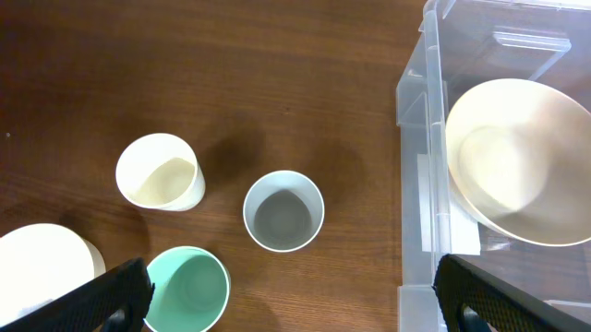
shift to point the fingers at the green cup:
12.0 cm to the left, 18.5 cm down
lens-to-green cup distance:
33.4 cm
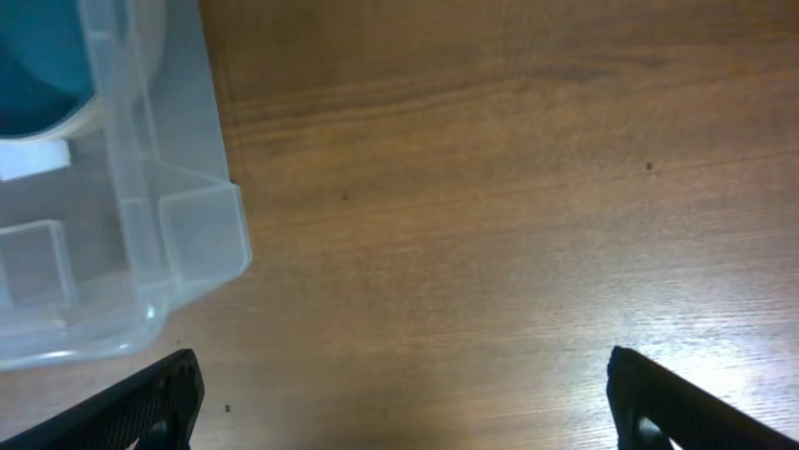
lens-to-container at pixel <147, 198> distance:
32.4 cm
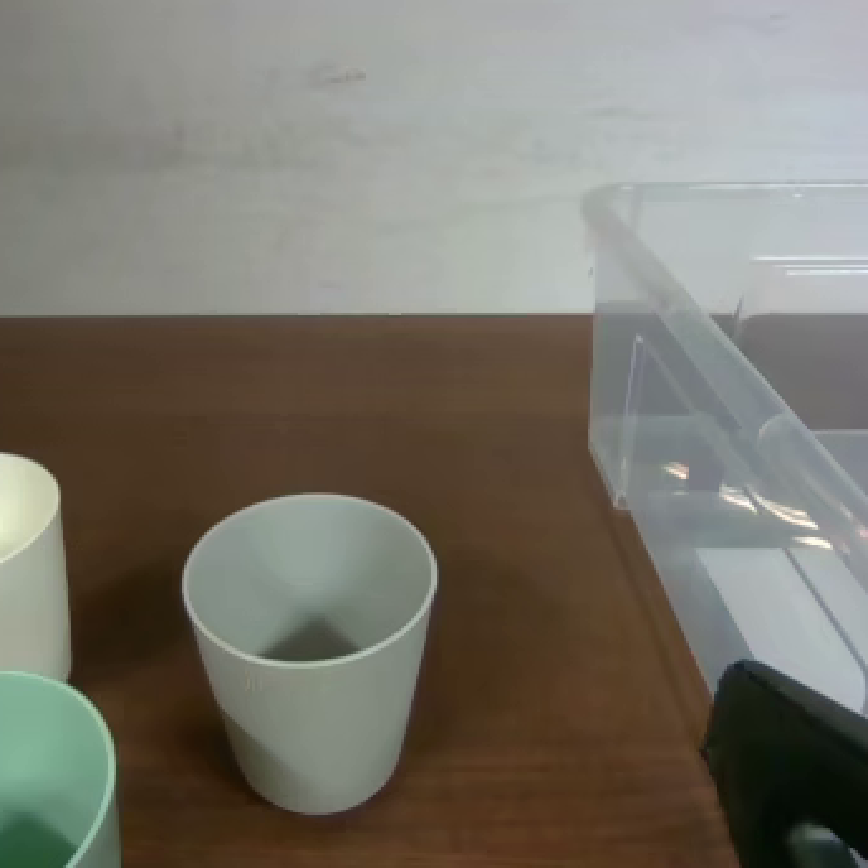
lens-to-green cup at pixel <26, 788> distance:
23.4 cm
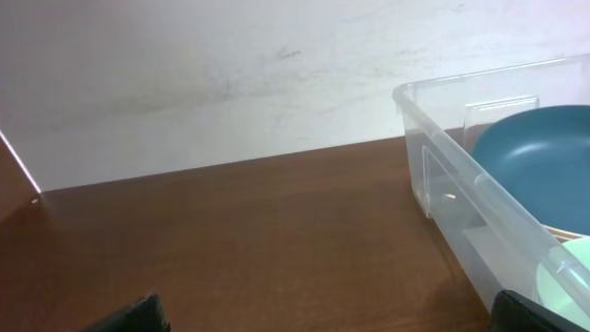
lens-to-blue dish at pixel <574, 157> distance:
38.4 cm
